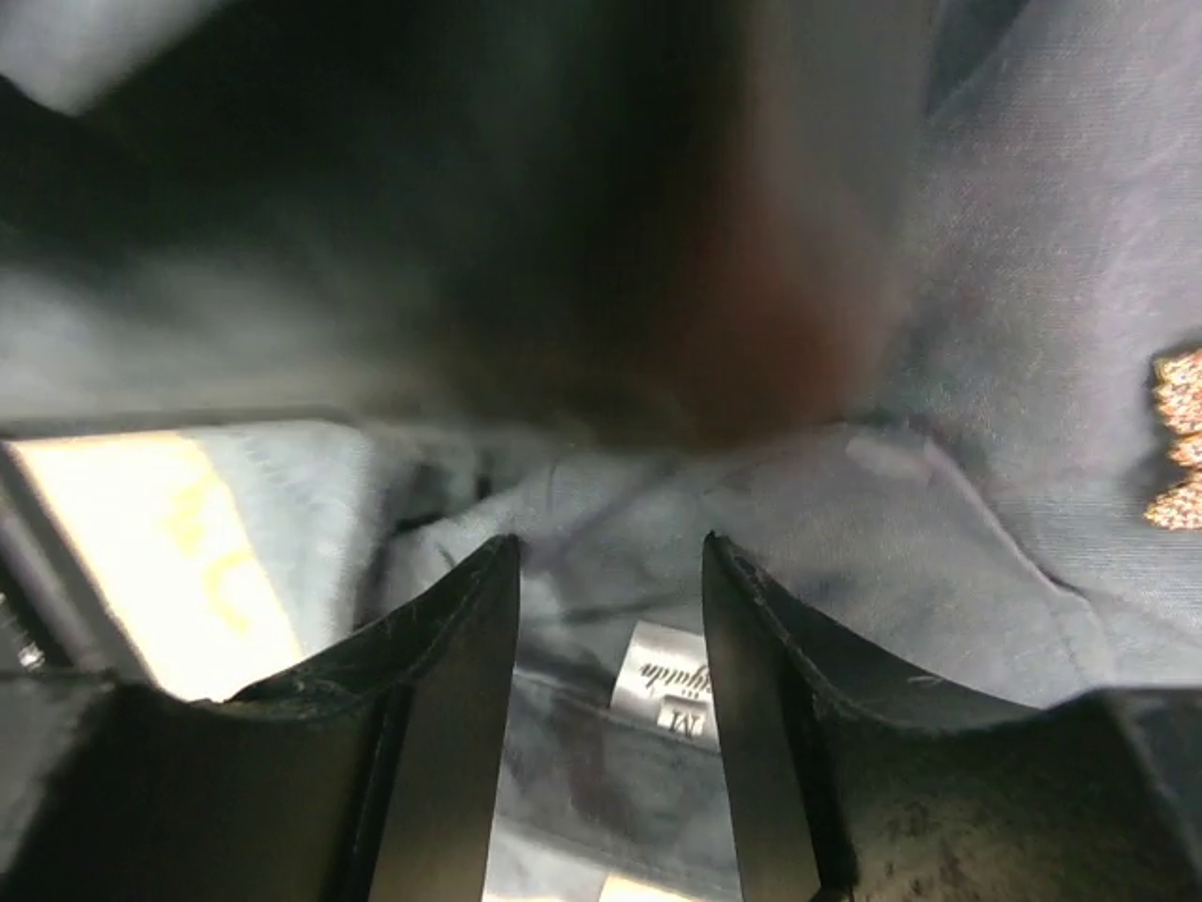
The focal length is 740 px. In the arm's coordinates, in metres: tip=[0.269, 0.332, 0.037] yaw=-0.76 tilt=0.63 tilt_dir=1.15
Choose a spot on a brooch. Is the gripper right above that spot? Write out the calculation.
Brooch: pixel (1174, 408)
Spot straight below the gripper: (615, 541)
Gap right in the picture ≈ 0.094 m
Gap up in the picture ≈ 0.034 m
Picture right, in the arm's axes = (cos(yaw), sin(yaw)) = (cos(-0.76), sin(-0.76)) = (0.725, -0.689)
Picture up, in the arm's axes = (-sin(yaw), cos(yaw)) = (0.689, 0.725)
Move = gap right · picture right + gap up · picture up = 0.094 · (0.725, -0.689) + 0.034 · (0.689, 0.725) = (0.092, -0.040) m
Goal = tip + move = (0.269, 0.332) + (0.092, -0.040) = (0.361, 0.292) m
Distance to move = √(0.092² + (-0.040)²) = 0.100 m
Lined up (within 0.02 m)? 0.100 ≥ 0.02, so no
